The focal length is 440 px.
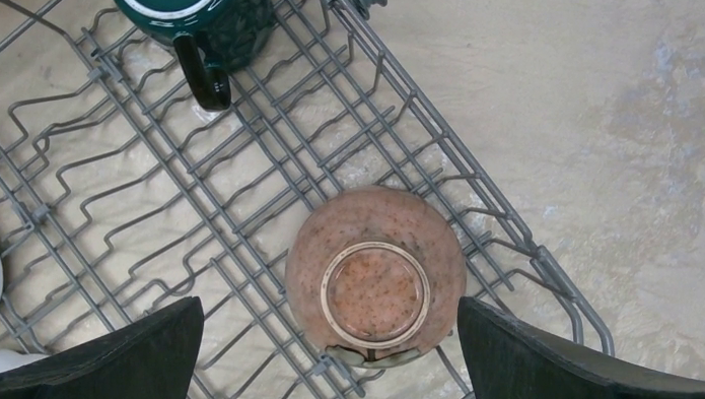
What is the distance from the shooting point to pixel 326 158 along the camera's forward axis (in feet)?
1.09

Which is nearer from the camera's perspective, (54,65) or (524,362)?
(524,362)

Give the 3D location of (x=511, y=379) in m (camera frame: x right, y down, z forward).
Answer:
(0.037, 0.042, 0.104)

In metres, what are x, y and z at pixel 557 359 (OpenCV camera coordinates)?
(0.040, 0.031, 0.087)

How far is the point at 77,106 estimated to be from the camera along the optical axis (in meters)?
0.35

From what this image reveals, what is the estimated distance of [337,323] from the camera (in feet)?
0.88

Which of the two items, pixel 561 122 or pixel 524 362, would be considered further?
pixel 561 122

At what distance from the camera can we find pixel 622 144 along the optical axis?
33.4 centimetres

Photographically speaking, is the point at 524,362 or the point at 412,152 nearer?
the point at 524,362

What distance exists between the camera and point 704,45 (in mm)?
330

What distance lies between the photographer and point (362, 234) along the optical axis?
0.27m

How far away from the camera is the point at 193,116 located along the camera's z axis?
1.124 feet

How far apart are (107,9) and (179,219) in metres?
0.18

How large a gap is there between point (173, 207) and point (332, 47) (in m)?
0.18

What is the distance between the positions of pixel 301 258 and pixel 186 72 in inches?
5.35

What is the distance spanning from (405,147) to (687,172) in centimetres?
21.0

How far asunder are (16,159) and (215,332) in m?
0.22

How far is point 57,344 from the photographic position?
35.3cm

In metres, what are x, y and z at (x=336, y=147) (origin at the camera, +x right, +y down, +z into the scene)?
(-0.013, -0.040, 0.340)

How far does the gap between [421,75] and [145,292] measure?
279 millimetres

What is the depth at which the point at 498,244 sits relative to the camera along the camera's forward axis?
0.32 m
